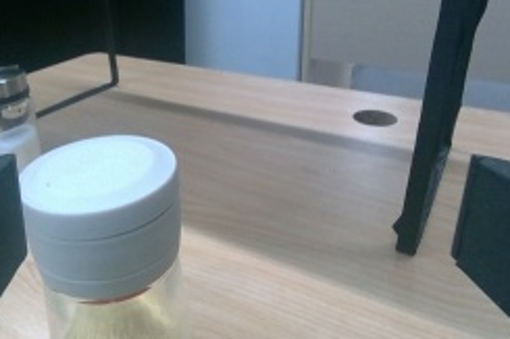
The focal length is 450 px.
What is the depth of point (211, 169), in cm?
51.0
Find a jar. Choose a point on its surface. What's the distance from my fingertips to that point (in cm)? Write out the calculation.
Where the fingertips would meet: pixel (233, 165), depth ~ 11.2 cm
Jar: pixel (100, 186), depth ~ 15.8 cm
Forward = object depth - fingertip depth = 15.8 - 11.2 = 4.6 cm
Right of the fingertips ~ -4.2 cm
Down from the fingertips ~ 1.0 cm
Total distance = sqrt(forward**2 + right**2 + down**2) = sqrt(4.6**2 + (-4.2)**2 + 1.0**2) = 6.3 cm
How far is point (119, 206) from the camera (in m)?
0.148
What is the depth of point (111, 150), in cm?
17.8
